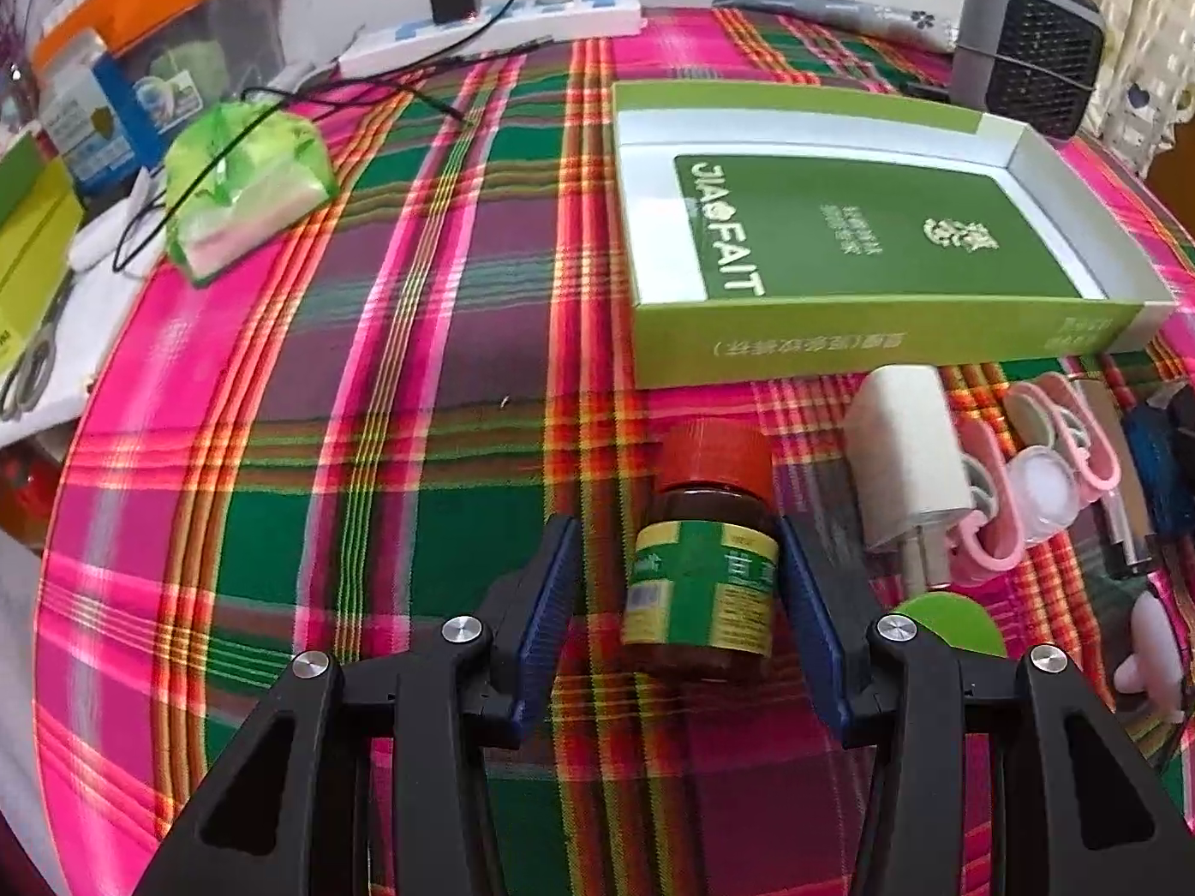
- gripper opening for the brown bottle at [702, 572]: 1.2 inches.
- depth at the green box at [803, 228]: 7.9 inches.
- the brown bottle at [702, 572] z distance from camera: 3.9 inches.
